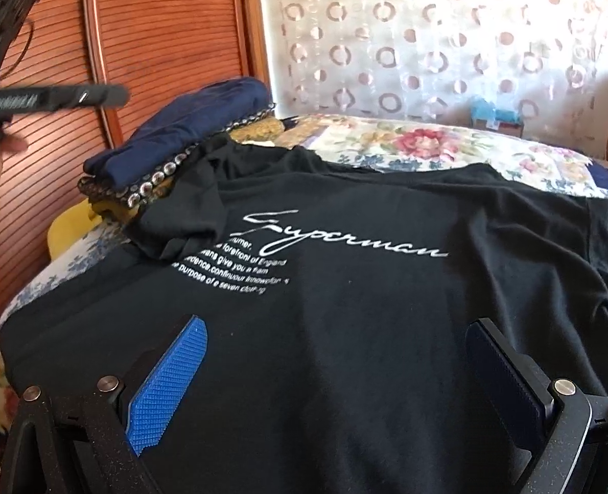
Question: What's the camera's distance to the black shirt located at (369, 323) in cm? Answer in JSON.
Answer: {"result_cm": 19}

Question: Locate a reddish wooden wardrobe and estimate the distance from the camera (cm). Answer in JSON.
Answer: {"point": [140, 16], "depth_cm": 68}

